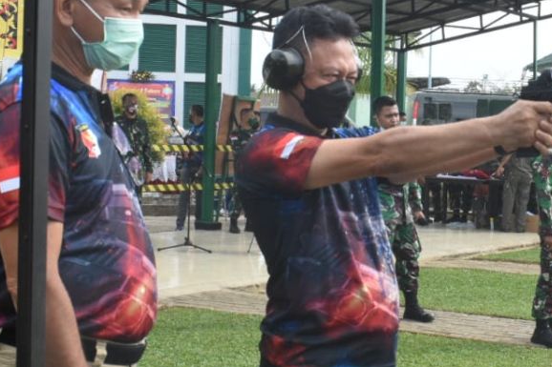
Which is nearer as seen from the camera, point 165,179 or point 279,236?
point 279,236

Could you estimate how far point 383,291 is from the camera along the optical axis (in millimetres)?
2624

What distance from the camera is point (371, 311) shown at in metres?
2.59

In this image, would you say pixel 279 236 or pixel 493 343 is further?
pixel 493 343

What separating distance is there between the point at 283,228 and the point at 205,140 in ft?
43.9

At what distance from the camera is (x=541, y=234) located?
324 inches

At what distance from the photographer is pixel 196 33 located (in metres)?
37.9

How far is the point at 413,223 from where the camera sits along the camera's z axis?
30.0 feet

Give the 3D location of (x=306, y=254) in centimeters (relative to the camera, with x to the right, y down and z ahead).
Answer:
(7, 16, 257)

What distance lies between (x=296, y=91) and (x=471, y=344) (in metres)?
5.90

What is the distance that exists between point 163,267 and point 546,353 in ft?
17.5

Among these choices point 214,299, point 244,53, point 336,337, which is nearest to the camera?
point 336,337

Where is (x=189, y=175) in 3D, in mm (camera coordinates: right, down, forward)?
(-1193, -105, 15814)

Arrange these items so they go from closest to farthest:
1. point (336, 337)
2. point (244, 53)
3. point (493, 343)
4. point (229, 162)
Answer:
1. point (336, 337)
2. point (493, 343)
3. point (229, 162)
4. point (244, 53)

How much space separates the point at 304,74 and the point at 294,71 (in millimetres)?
36

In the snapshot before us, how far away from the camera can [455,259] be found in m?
14.5

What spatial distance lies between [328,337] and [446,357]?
17.0 feet

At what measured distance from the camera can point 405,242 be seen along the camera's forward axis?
9130mm

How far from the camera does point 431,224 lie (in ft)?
66.4

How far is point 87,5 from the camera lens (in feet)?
8.01

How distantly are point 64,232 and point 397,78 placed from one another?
16.2 metres

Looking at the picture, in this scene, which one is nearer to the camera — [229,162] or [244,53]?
[229,162]

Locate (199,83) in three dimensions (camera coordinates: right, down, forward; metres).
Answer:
(-2.60, -3.42, 38.73)
